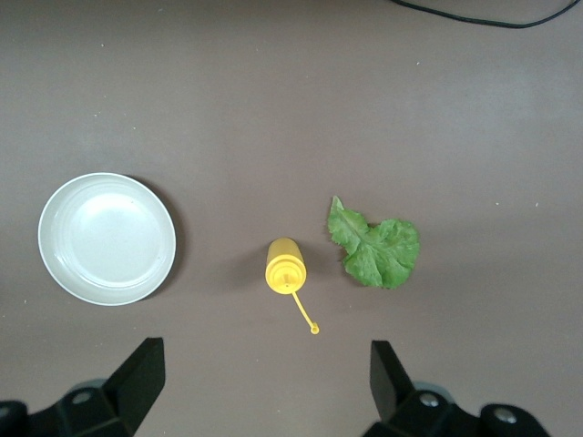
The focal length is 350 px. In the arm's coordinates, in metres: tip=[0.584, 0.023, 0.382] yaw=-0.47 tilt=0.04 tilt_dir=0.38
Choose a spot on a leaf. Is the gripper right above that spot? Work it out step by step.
Leaf: pixel (374, 243)
Where the gripper would land: (278, 237)
Error right in the picture ~ 0.147 m
Error up in the picture ~ -0.012 m
Picture right, in the arm's axes = (cos(yaw), sin(yaw)) = (cos(-0.47), sin(-0.47)) = (0.892, -0.453)
Picture up, in the arm's axes = (-sin(yaw), cos(yaw)) = (0.453, 0.892)
Move = error right * picture right + error up * picture up = 0.147 * (0.892, -0.453) + (-0.012) * (0.453, 0.892) = (0.126, -0.077) m
Target = tip + move = (0.584, 0.023) + (0.126, -0.077) = (0.710, -0.054) m
Distance to move = sqrt(0.126**2 + (-0.077)**2) = 0.148 m
Lined up (within 0.02 m)? 0.148 >= 0.02, so no
